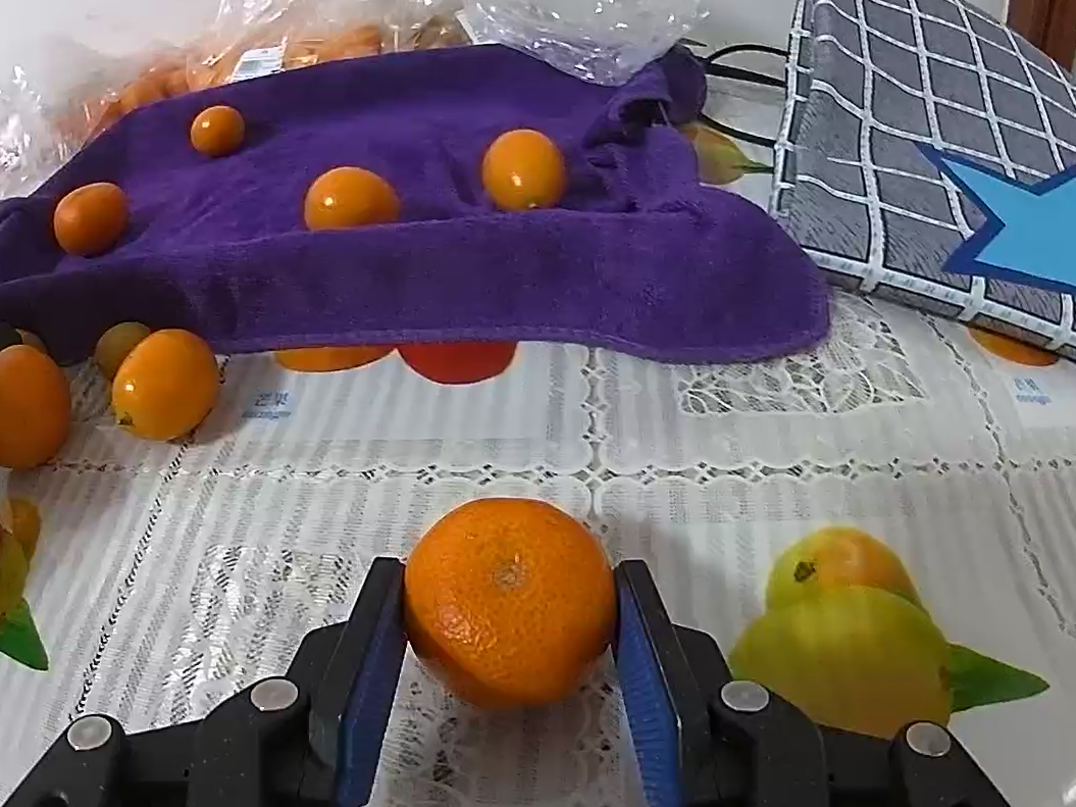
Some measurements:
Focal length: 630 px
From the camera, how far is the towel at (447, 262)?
178 mm.
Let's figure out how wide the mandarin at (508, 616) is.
36 mm.
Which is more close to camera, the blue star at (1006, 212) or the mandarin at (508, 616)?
The mandarin.
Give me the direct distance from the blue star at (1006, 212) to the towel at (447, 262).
235 mm.
